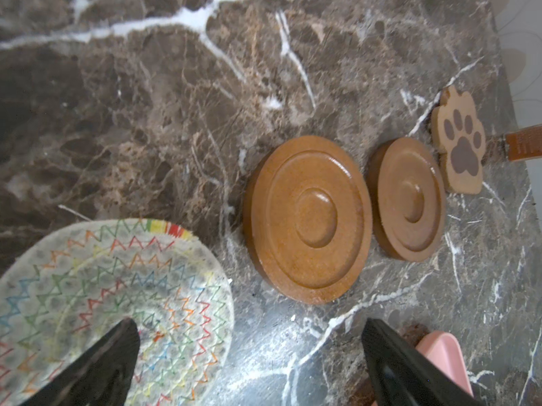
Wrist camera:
the point at (163, 121) depth value:
0.12 meters
camera depth of the point at (326, 89):
0.19 meters
measured distance the point at (162, 179) to the point at (121, 356):
0.08 meters
the point at (507, 304) camera depth:
0.35 meters
distance camera to the point at (121, 356):
0.07 meters
the point at (439, 91) minus the point at (162, 179) depth:
0.16 meters
the point at (85, 72) distance to camera:
0.10 meters
the point at (507, 304) / the point at (163, 121) distance:
0.48 meters
